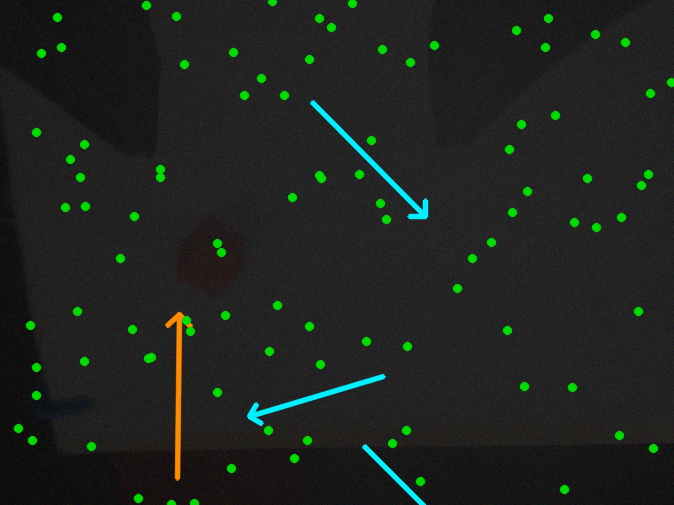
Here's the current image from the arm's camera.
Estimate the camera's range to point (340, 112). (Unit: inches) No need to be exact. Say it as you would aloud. Eighteen inches
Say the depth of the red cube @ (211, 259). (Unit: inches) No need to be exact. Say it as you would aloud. Nineteen inches
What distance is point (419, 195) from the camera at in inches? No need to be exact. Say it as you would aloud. Twenty inches
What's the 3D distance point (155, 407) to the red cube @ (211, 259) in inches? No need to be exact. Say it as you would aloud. Nine inches
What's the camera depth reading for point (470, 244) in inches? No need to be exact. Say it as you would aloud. Twenty-two inches
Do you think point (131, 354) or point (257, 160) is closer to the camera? Point (257, 160)
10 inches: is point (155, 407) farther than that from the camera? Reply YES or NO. YES
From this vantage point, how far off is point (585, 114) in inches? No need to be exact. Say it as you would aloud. Nineteen inches
